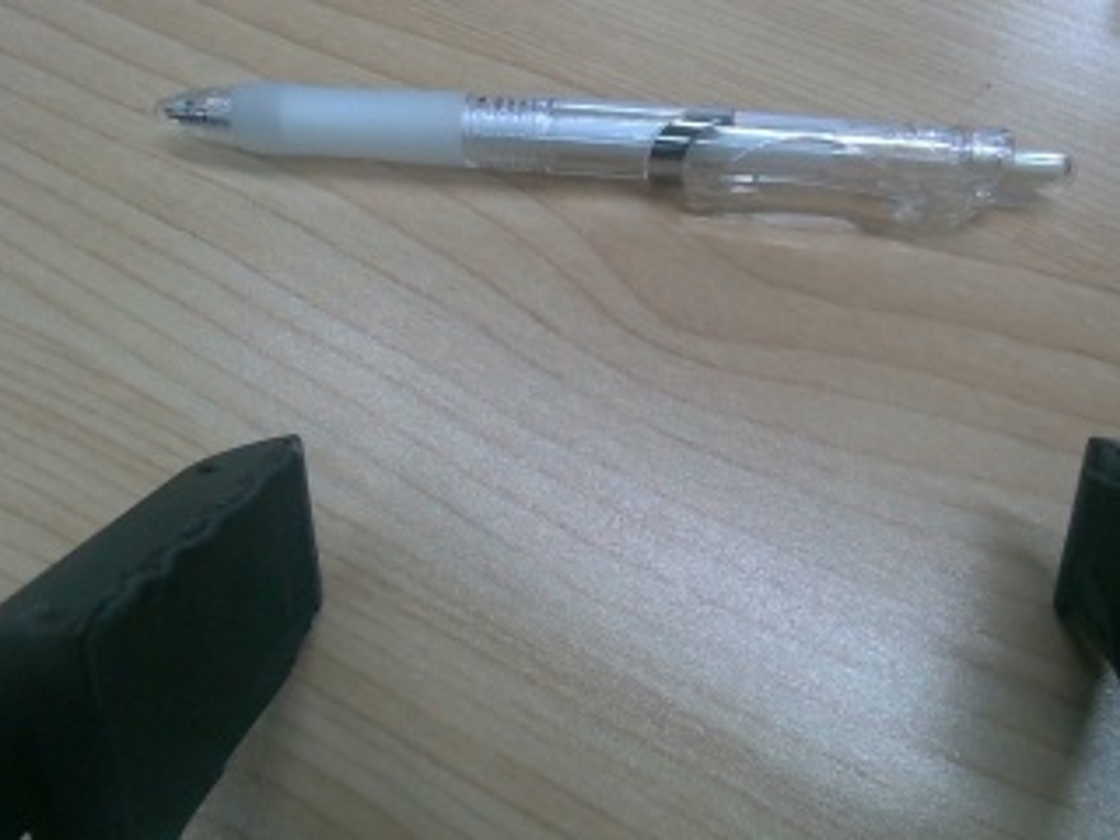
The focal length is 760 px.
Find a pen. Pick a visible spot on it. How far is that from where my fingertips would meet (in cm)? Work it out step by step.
Where the fingertips would meet: pixel (678, 463), depth ≈ 11.2 cm
Pen: pixel (904, 176), depth ≈ 12.0 cm
Forward = object depth − fingertip depth = 12.0 − 11.2 = 0.8 cm
Right of the fingertips ≈ 3.6 cm
Down from the fingertips ≈ -4.5 cm
Straight-line distance = √(forward² + right² + down²) = √(0.8² + 3.6² + (-4.5)²) = 5.8 cm
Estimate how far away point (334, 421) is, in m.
0.109
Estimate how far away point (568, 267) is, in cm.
12.1
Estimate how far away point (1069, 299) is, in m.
0.118
